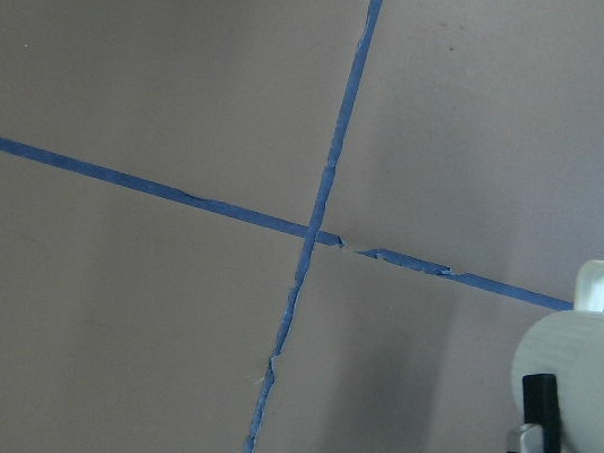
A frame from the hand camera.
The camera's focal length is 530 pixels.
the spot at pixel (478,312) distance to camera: 45.1 cm
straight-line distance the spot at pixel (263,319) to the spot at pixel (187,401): 8.8 cm
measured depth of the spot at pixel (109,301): 41.9 cm
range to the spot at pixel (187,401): 42.5 cm
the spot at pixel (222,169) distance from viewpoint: 42.8 cm
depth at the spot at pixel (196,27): 42.6 cm
